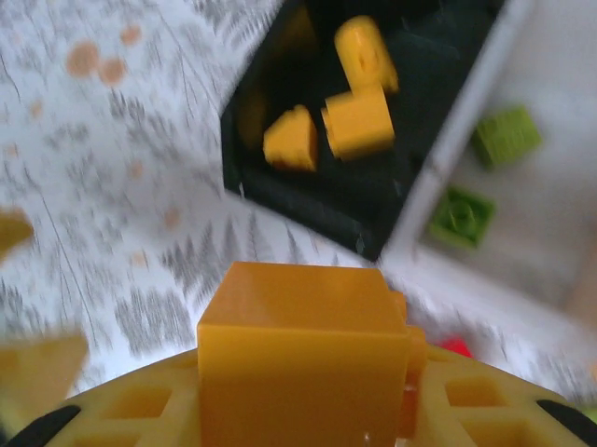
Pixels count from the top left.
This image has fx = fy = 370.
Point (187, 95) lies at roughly 31.7 cm from the camera.
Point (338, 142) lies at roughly 24.3 cm from the camera.
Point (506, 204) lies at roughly 24.1 cm from the camera.
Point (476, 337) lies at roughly 23.5 cm from the camera.
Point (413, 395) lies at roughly 7.1 cm from the camera.
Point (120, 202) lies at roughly 31.4 cm from the camera.
